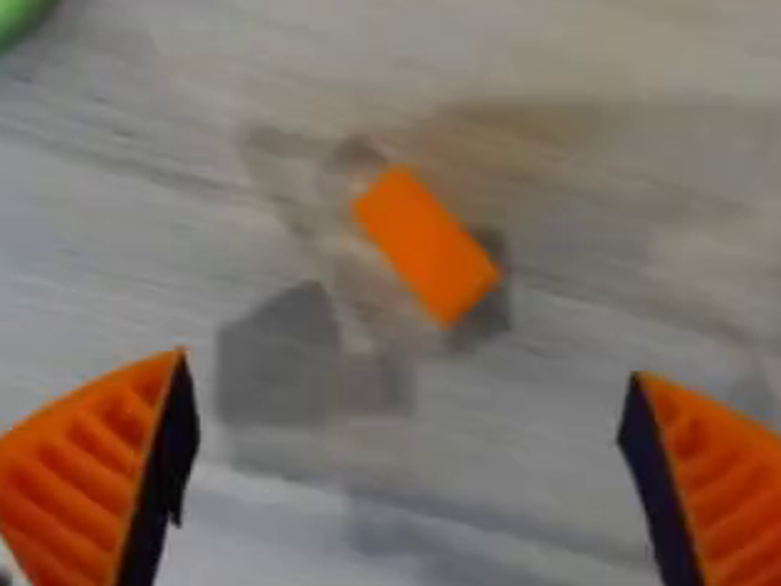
range to the small orange block seen at (441, 260): 0.24 m
width (the small orange block seen at (441, 260)): 0.02 m
